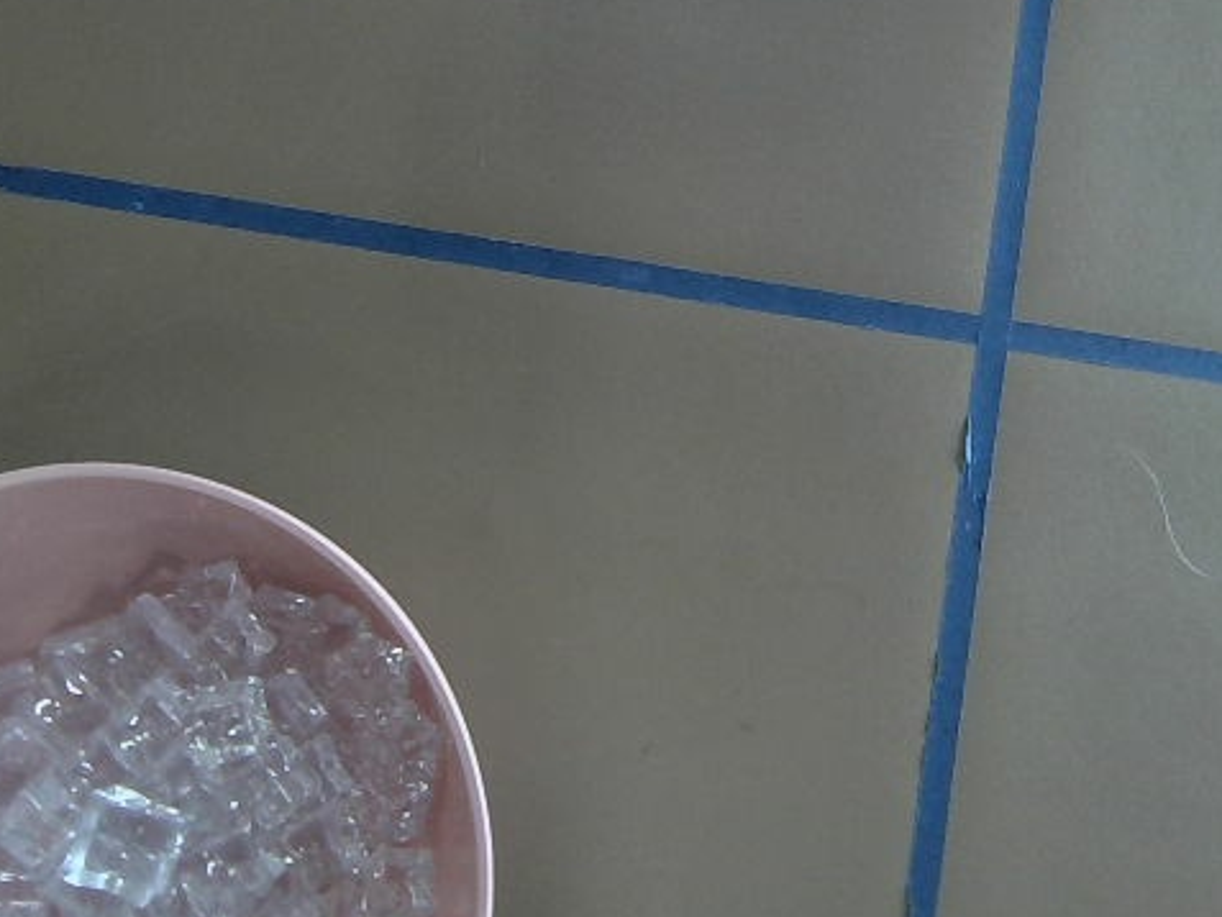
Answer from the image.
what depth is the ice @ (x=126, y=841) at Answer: Close to 0.325 meters.
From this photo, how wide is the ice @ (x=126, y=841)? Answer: Probably around 0.029 meters.
